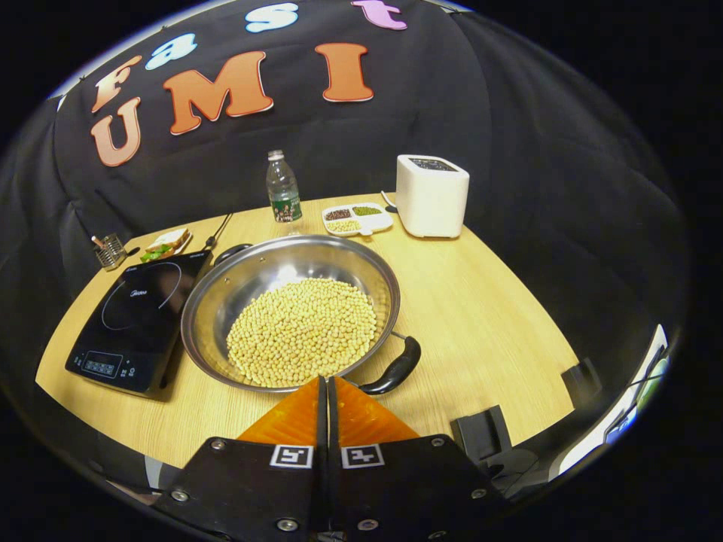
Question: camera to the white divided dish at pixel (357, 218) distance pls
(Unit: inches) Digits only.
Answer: 21.4

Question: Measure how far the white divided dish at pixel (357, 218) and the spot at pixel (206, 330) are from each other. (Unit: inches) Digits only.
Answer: 16.4

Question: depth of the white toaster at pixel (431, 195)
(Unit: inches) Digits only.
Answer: 16.6

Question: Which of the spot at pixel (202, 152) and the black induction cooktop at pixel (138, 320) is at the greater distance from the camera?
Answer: spot at pixel (202, 152)

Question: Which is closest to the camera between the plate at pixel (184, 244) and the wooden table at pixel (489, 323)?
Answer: wooden table

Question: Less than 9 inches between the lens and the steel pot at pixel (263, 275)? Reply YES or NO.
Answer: NO

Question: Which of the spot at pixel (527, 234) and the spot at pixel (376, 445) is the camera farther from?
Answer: spot at pixel (527, 234)

